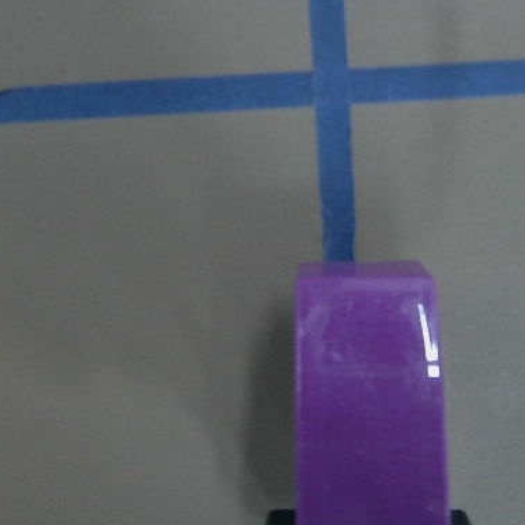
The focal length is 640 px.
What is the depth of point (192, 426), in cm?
18.8
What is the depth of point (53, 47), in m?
0.180
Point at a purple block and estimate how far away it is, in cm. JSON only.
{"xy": [372, 466], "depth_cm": 13.8}
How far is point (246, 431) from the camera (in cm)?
18.8
